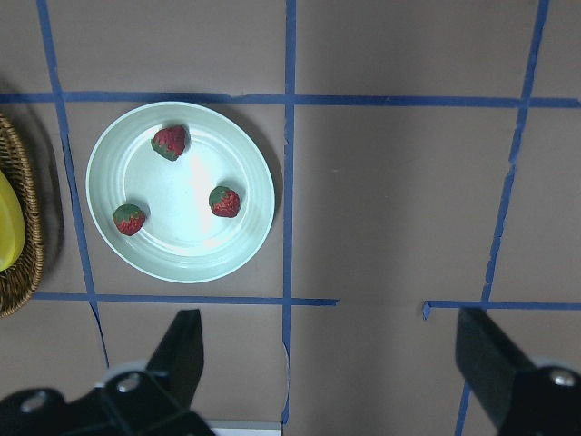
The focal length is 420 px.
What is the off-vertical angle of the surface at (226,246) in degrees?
70

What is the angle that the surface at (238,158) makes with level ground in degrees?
18

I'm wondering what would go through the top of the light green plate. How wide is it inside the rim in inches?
7.3

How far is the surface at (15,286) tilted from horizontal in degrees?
40

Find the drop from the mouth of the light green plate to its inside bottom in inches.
0.8

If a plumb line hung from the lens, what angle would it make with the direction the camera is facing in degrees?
20

